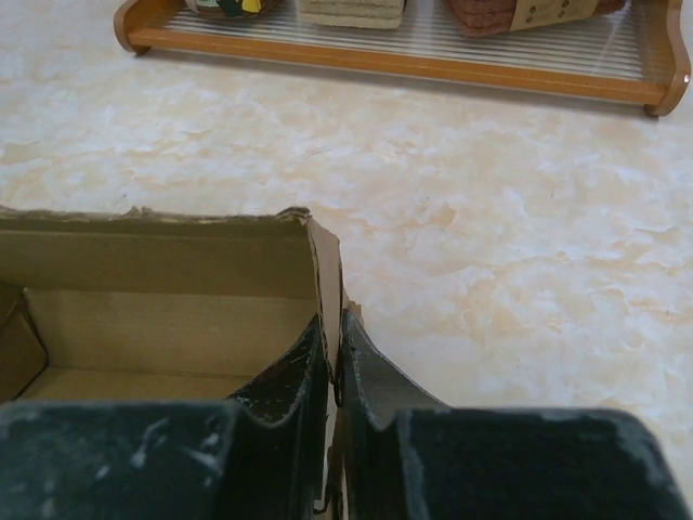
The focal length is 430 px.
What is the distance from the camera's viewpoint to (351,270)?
0.27 meters

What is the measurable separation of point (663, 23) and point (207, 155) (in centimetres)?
38.8

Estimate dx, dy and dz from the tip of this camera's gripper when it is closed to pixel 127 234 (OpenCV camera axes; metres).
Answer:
(-0.081, -0.031, 0.014)

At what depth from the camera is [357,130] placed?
0.34 meters

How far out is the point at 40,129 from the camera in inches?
14.46

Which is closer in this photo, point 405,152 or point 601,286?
point 601,286

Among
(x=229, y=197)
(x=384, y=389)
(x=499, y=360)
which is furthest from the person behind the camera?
(x=229, y=197)

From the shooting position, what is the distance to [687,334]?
232 mm

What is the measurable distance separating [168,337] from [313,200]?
13.7 cm

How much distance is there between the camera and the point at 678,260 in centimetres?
26.0

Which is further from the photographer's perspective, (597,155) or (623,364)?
(597,155)

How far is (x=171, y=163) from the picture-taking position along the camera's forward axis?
33.3cm

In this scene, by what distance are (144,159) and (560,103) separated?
1.133 feet

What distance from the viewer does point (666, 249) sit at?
265 millimetres

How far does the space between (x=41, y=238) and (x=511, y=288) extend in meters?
0.24

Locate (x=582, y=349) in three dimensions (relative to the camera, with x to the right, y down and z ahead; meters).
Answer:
(0.129, 0.047, 0.231)

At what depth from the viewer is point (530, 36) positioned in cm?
40.5

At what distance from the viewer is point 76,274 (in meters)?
0.20

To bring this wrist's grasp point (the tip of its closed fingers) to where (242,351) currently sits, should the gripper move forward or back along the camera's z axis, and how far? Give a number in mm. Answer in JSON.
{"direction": "forward", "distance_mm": 70}

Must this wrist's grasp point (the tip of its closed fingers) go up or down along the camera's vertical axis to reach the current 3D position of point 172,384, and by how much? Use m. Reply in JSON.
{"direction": "down", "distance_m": 0.044}

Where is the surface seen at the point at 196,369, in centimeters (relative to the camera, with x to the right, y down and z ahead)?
(-8.0, 5.7, 22.5)

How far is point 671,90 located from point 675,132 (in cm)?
3.5

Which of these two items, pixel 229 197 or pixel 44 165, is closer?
pixel 229 197

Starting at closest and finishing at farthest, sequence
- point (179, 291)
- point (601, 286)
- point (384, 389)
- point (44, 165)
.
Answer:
point (384, 389), point (179, 291), point (601, 286), point (44, 165)

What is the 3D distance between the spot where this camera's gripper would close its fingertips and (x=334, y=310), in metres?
0.02

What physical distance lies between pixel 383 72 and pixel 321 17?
0.10 metres

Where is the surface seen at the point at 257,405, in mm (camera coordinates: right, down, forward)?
(-16, 25, 74)
